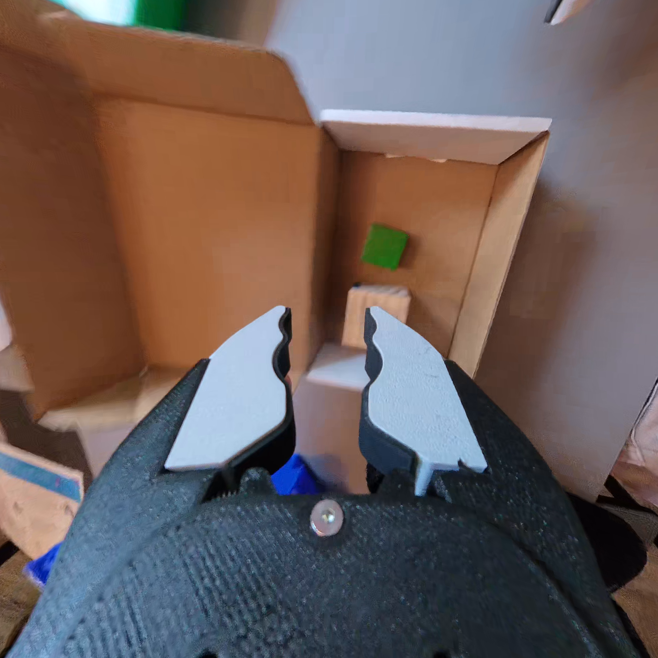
**Between point (x=526, y=25) and point (x=48, y=482), which is nearer the lens?**
point (x=526, y=25)

**Between point (x=610, y=65) and point (x=342, y=621), which is nearer the lens?**
point (x=342, y=621)

**How distant is point (x=610, y=65) from point (x=302, y=23)? Answer in millimeters.**
~175 millimetres

**How far does point (x=48, y=482) sit from point (x=342, y=621)? Answer in millimeters.**
~573 millimetres

